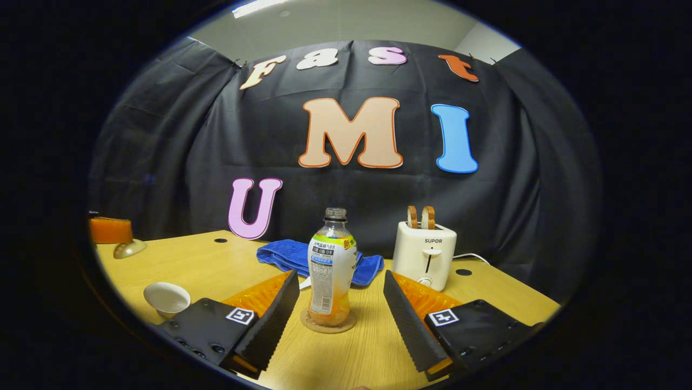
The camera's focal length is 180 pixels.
Tell me the distance from the viewpoint to pixel <416, 86>.
Options: 20.7 inches | 13.9 inches
20.7 inches
Tell me the distance from the viewpoint to pixel <244, 273>.
Options: 7.1 inches | 29.5 inches | 14.5 inches | 3.5 inches
14.5 inches
Tell me the distance from the viewpoint to pixel <230, 117>.
Options: 29.2 inches | 19.5 inches
29.2 inches
Tell me the distance from the viewpoint to pixel <312, 128>.
Options: 16.3 inches | 36.8 inches | 24.5 inches
24.5 inches
Tell me the distance from the viewpoint to pixel <432, 163>.
Options: 163.6 inches | 82.4 inches | 20.9 inches | 41.5 inches
20.9 inches
Tell me the distance from the viewpoint to pixel <259, 145>.
Options: 27.3 inches | 14.6 inches
27.3 inches
